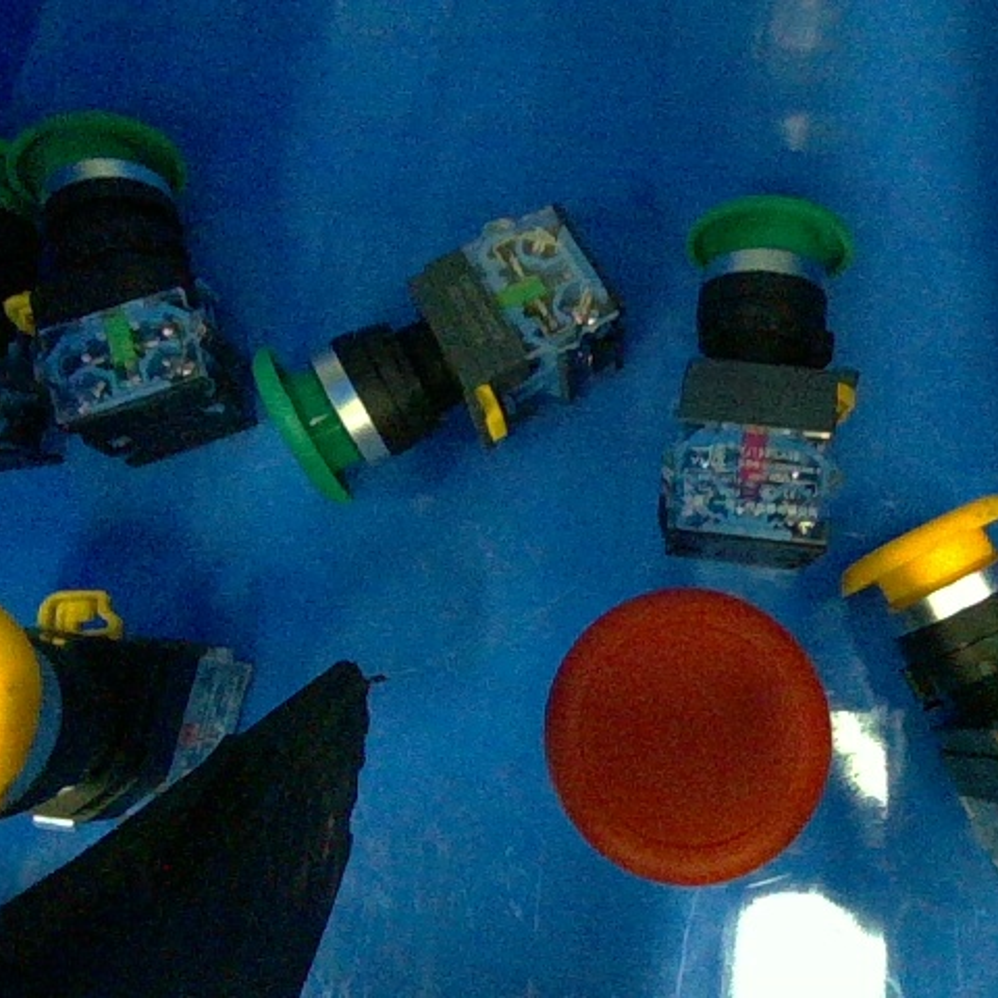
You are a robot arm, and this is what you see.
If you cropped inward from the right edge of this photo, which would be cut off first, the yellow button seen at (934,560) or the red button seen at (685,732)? The yellow button
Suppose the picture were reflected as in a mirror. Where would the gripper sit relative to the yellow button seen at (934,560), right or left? Right
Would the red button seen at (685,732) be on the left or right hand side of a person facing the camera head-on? Left
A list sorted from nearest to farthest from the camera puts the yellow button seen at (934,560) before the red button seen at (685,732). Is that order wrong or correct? Wrong
